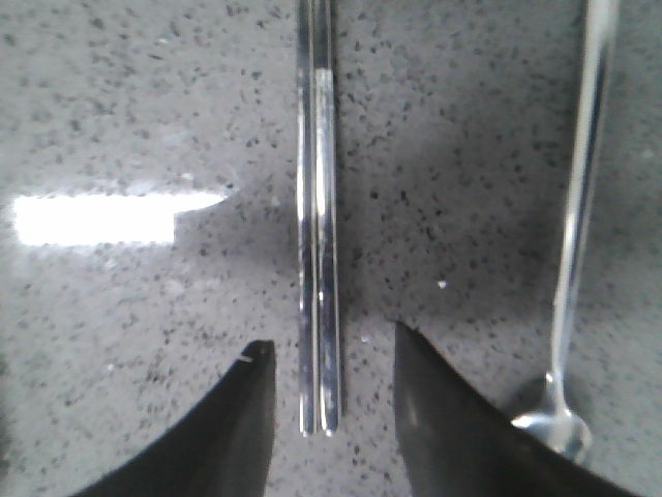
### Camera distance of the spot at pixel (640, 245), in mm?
160 millimetres.

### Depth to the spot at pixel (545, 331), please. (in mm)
167 millimetres.

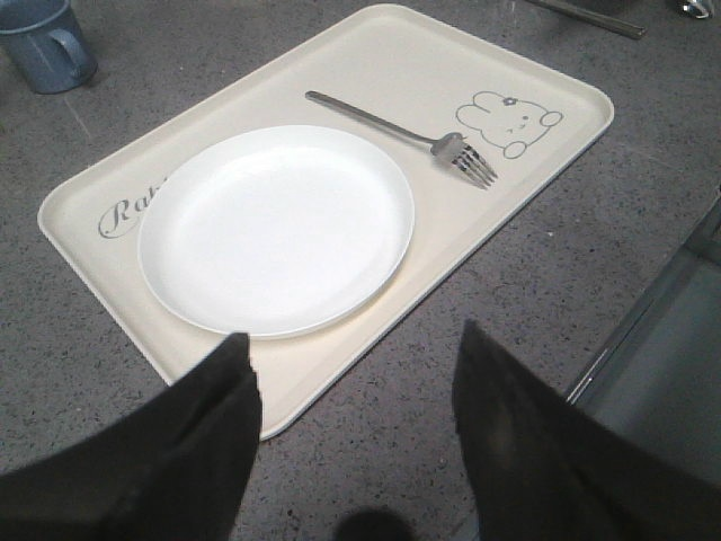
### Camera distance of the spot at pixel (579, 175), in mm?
395 millimetres.

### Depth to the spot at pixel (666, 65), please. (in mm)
461 millimetres.

